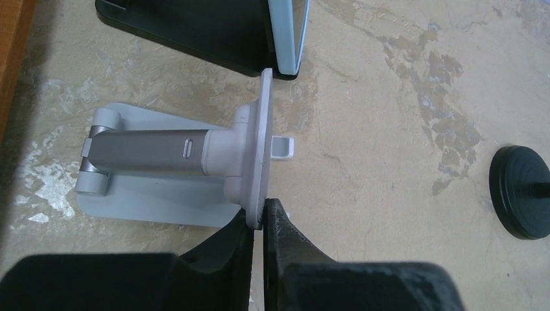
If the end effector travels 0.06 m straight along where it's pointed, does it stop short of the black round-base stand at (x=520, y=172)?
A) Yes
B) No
A
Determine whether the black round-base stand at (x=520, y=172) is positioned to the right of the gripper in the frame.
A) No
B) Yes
B
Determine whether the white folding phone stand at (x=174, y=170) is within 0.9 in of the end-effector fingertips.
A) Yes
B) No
B
